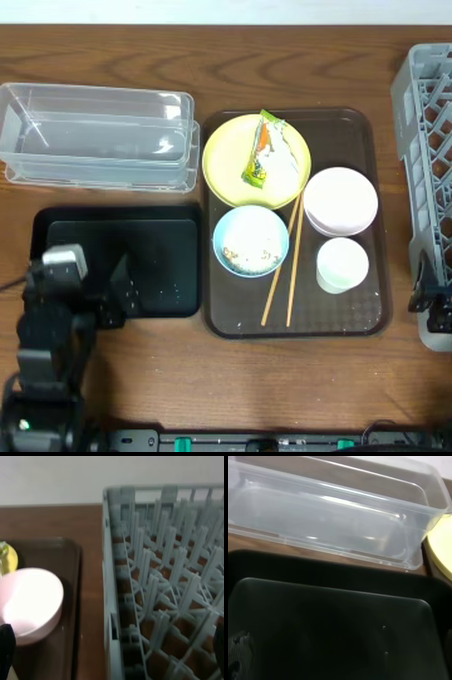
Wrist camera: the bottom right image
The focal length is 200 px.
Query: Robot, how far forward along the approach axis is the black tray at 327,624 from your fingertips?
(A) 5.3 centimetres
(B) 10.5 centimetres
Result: (B) 10.5 centimetres
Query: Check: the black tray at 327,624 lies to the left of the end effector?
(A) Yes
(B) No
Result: (A) Yes
